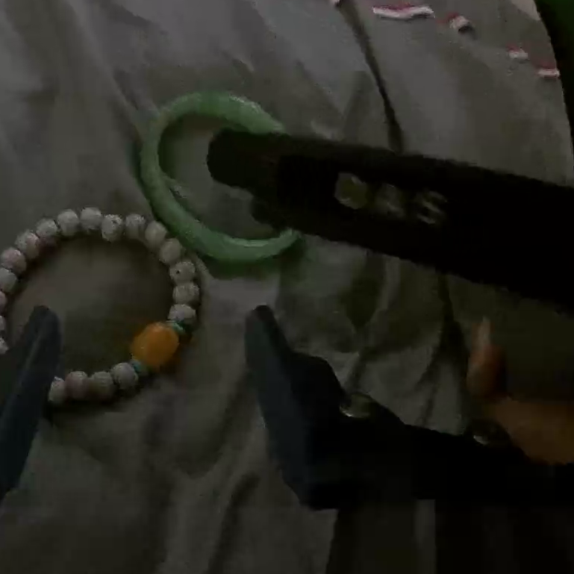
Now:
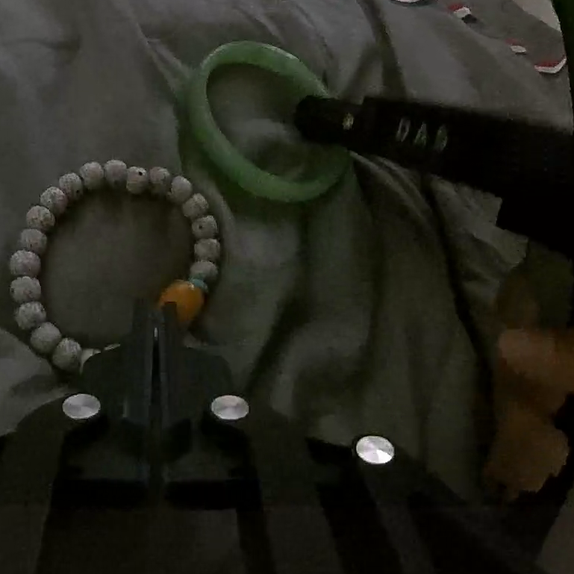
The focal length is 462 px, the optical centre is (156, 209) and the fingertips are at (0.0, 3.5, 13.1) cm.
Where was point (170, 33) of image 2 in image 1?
[147, 79]
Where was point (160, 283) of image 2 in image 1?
[138, 326]
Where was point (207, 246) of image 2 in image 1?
[184, 290]
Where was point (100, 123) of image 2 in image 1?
[75, 172]
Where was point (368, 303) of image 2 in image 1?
[353, 349]
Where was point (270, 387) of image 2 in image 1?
[246, 428]
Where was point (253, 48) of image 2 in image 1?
[209, 99]
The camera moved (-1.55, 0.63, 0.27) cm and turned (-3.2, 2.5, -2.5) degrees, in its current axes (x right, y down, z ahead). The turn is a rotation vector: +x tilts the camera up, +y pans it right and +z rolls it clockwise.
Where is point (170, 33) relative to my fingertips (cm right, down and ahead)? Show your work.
Same point in image 1: (147, 79)
Lens distortion: small
Without the rotation = (147, 79) rotated by (3.2, -2.5, 2.5) degrees = (133, 50)
Parallax in x = 133 - 170 = -37 px
Pixels from centre = 133 - 156 = -23 px
Depth = (focal length · move right - pixels from centre · move ahead) / parallax = (462 · (-1.55) - (-23) · 0.27) / (-37) = (-716.1 - (-6.21)) / (-37) = -709.89 / (-37) = 19.2 cm
Right of the camera ≈ 0.6 cm
Down from the camera ≈ -7.7 cm
From the fingertips = (right, down, depth) - fingertips = (0.6, -7.7, 19.2) - (0.0, 3.5, 13.1) = (0.6, -11.2, 6.1) cm
Would the fingertips close on that exact spot? no
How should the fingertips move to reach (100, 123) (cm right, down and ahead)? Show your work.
Same point in image 1: (75, 172)
Lens distortion: small
Without the rotation = (75, 172) rotated by (3.2, -2.5, 2.5) degrees = (56, 141)
Parallax in x = 56 - 100 = -44 px
Pixels from centre = 56 - 156 = -100 px
Depth = (focal length · move right - pixels from centre · move ahead) / parallax = (462 · (-1.55) - (-100) · 0.27) / (-44) = (-716.1 - (-27)) / (-44) = -689.1 / (-44) = 15.7 cm
Right of the camera = (x - centre x) · depth / focal length = (100 - 156) · 15.7 / 462 = -1.9 cm
Down from the camera = (y - centre y) · depth / focal length = (123 - 209) · 15.7 / 462 = -2.9 cm
From the fingertips = (right, down, depth) - fingertips = (-1.9, -2.9, 15.7) - (0.0, 3.5, 13.1) = (-1.9, -6.4, 2.6) cm
Would the fingertips close on that exact spot? no
